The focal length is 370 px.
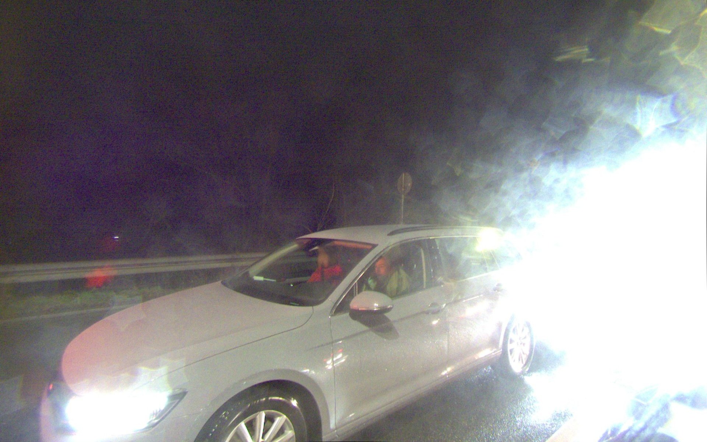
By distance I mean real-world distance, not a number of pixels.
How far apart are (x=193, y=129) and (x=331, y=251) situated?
12.9 metres

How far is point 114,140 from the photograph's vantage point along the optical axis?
13.7 metres

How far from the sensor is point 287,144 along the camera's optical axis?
18.5 metres

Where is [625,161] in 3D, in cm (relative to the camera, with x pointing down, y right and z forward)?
(-533, 2770, 3666)

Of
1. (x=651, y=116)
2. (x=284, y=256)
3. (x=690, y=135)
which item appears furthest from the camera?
(x=690, y=135)

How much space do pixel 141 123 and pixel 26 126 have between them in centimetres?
1308

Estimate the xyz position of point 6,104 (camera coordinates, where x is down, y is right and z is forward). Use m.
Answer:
(-3.22, -10.13, 10.83)

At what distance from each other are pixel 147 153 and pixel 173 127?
150cm

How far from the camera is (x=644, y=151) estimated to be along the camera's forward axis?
34.1 meters

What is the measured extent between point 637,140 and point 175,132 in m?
40.8

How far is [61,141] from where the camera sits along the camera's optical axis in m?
21.3

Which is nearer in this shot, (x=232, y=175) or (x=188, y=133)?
(x=188, y=133)

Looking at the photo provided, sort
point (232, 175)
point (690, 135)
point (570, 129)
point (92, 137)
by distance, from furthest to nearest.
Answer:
point (690, 135) → point (570, 129) → point (232, 175) → point (92, 137)

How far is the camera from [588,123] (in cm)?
4441

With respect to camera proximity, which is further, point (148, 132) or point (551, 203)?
point (551, 203)

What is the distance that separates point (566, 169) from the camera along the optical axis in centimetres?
3056

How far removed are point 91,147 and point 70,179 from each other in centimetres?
6478

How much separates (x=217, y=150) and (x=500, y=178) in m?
22.5

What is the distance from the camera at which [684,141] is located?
182ft

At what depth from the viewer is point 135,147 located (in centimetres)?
1438

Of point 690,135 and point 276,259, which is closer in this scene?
point 276,259

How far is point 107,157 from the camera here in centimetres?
1356

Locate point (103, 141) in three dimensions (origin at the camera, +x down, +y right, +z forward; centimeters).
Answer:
(-273, -919, 1371)
